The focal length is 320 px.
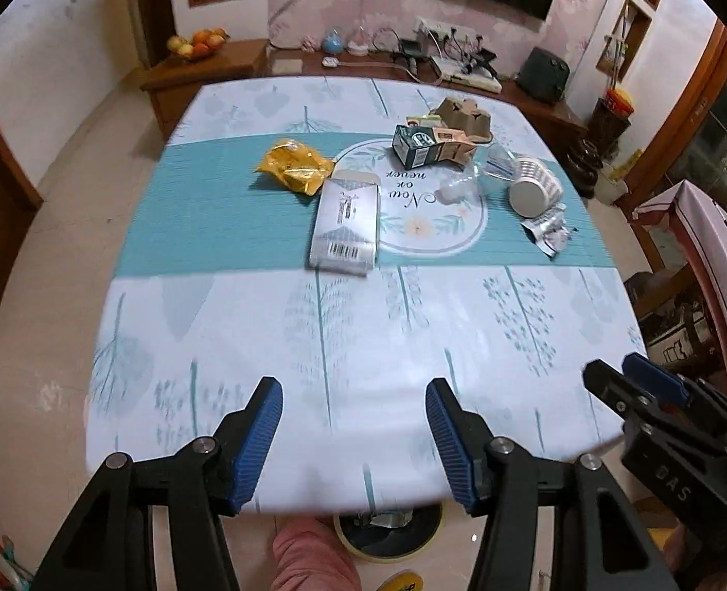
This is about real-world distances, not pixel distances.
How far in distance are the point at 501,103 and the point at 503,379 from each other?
652mm

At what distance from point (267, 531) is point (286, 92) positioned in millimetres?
1106

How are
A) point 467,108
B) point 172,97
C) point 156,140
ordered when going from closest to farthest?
point 467,108
point 172,97
point 156,140

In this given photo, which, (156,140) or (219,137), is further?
(156,140)

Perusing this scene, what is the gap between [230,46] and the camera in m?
1.069

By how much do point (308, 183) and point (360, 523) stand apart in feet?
2.737

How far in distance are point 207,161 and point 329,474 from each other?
407 millimetres

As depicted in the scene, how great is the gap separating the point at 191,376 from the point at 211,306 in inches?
2.77

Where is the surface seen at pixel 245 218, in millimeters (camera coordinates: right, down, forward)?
(-133, -87, 335)

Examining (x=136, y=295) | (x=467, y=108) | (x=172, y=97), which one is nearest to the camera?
(x=136, y=295)

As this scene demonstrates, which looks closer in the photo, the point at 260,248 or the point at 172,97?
the point at 260,248

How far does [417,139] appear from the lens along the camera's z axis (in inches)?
15.20

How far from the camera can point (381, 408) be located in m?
0.260

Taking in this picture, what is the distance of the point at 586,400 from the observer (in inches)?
11.06

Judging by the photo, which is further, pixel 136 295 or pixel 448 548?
pixel 448 548

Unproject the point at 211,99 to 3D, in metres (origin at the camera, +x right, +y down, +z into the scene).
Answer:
(-0.281, -0.368, 0.462)

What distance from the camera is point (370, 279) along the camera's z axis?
0.318m

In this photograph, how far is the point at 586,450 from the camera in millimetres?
253

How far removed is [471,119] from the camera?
0.444 meters

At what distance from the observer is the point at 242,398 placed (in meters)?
0.247

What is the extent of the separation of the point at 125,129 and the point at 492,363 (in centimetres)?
239.9

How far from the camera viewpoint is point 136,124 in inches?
58.73

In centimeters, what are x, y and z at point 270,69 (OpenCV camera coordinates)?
(-42.5, -105.4, 116.3)
